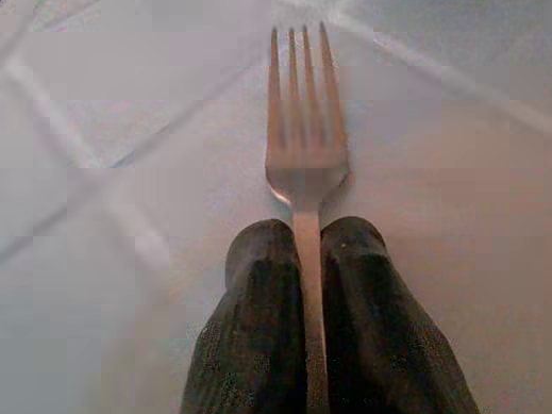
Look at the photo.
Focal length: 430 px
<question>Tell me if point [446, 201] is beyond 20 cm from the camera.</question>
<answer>No</answer>
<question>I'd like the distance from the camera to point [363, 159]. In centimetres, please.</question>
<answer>12.0</answer>
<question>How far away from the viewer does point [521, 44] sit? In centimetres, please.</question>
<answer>13.8</answer>
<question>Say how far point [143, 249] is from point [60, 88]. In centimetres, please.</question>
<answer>8.5</answer>
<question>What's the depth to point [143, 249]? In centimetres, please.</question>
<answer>11.2</answer>
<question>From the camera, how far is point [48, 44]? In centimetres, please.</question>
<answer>18.0</answer>
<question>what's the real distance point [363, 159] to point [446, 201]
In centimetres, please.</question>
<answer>2.5</answer>
